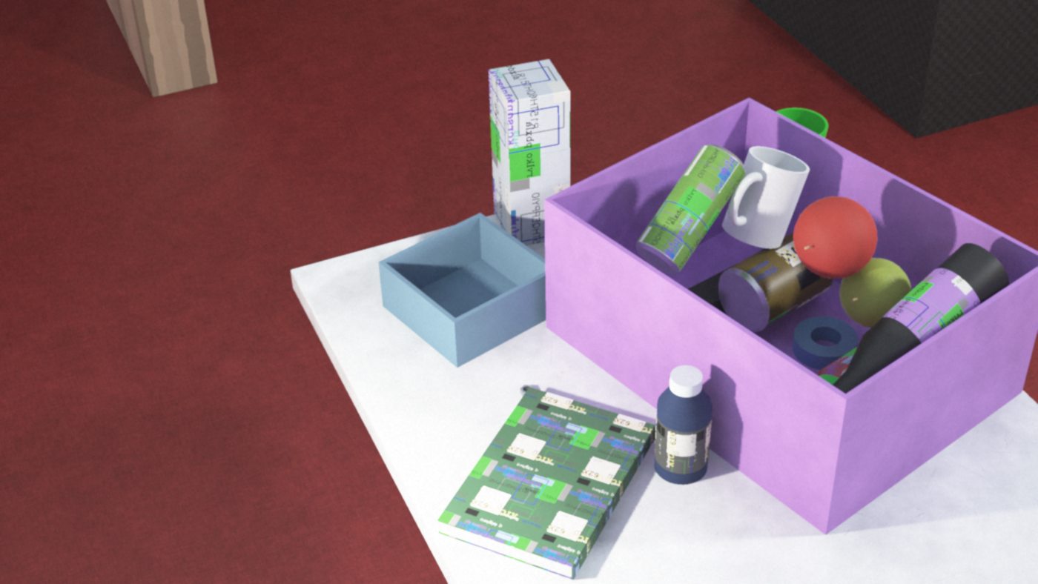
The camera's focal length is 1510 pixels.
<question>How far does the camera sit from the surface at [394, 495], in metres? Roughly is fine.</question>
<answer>2.4 m</answer>
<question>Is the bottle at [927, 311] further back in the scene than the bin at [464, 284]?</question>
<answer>no</answer>
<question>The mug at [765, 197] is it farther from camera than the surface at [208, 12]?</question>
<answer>no</answer>
